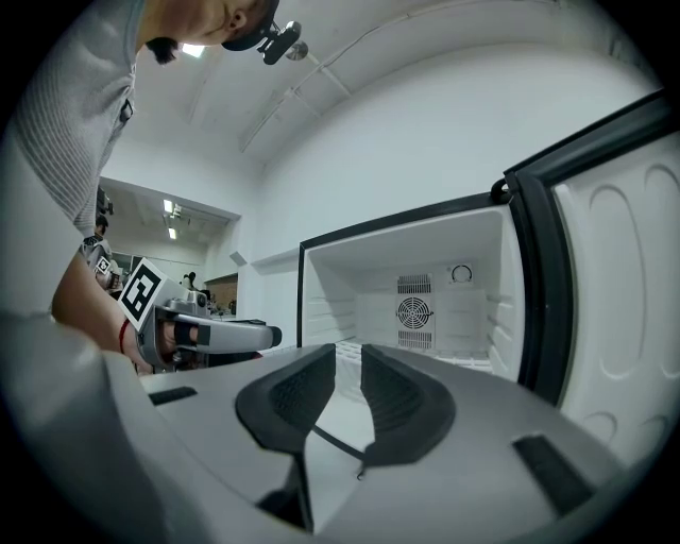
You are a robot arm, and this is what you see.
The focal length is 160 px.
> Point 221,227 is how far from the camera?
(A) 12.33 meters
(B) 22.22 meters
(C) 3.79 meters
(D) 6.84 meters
(C) 3.79 meters
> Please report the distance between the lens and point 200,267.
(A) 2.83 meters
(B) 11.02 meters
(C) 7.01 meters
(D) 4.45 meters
(D) 4.45 meters
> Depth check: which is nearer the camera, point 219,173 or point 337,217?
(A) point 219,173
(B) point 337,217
(B) point 337,217
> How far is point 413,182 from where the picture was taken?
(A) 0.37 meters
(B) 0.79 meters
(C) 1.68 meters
(B) 0.79 meters
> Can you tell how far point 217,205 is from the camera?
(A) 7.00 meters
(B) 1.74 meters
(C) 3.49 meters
(B) 1.74 meters
